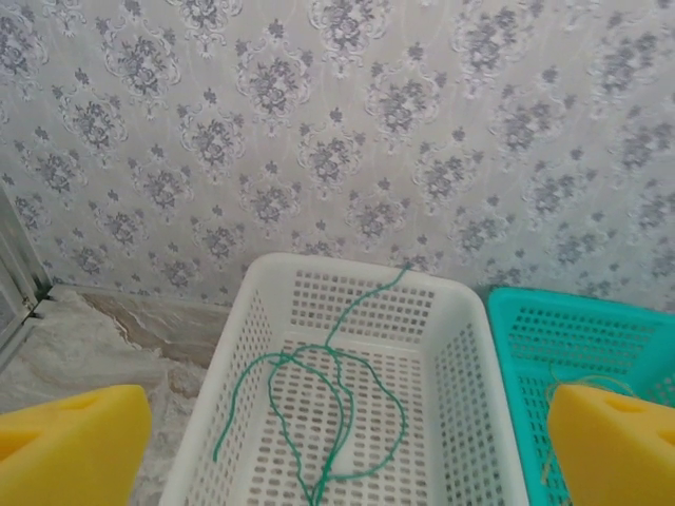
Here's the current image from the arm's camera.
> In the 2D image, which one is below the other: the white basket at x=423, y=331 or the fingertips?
The fingertips.
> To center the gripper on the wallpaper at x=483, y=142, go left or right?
Right.
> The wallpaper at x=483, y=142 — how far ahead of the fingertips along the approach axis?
About 330 mm.
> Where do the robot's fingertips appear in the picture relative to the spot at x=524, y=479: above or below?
Above.
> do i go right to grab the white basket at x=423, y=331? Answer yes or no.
Yes.
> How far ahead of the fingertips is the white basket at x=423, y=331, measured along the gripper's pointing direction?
About 350 mm.
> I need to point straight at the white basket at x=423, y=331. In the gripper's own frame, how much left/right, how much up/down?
Right 94 mm and down 234 mm.
